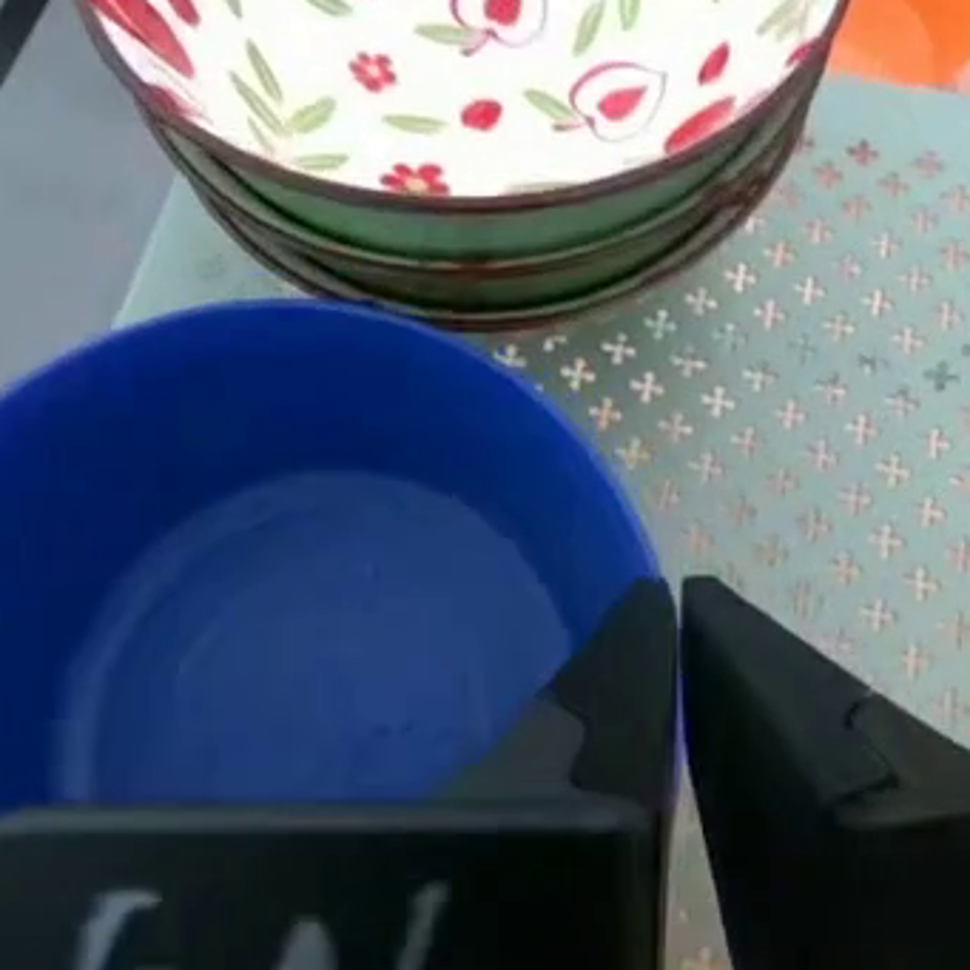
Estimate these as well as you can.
[INFO] horizontal and vertical gripper correction for the dark blue bowl at (x=248, y=655): 7.3 cm to the left, 3.3 cm down
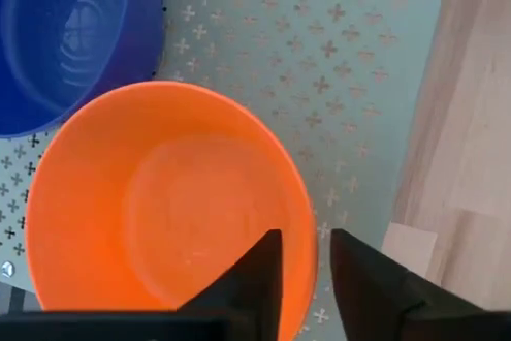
[INFO] horizontal and vertical gripper correction for the blue mini bowl at (x=59, y=57): 12.7 cm to the left, 6.2 cm up
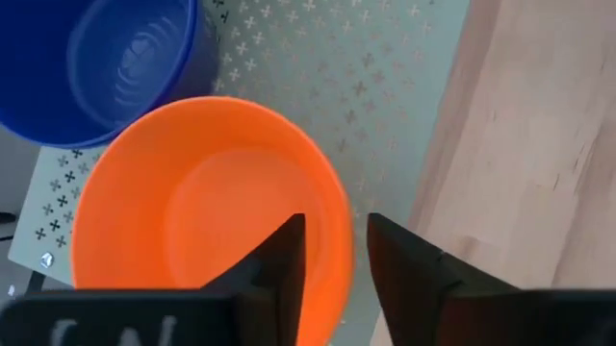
[INFO] horizontal and vertical gripper correction for the dark blue bowl at (x=101, y=66): 13.9 cm to the left, 5.4 cm up
